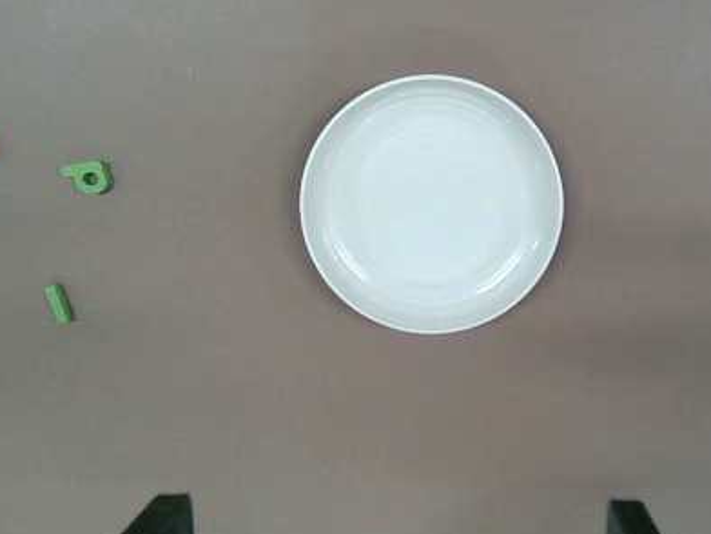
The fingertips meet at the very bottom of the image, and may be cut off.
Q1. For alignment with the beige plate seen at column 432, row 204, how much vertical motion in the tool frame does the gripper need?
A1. That's 6 cm up, gripper frame.

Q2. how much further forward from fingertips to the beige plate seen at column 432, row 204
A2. About 40 cm along the axis.

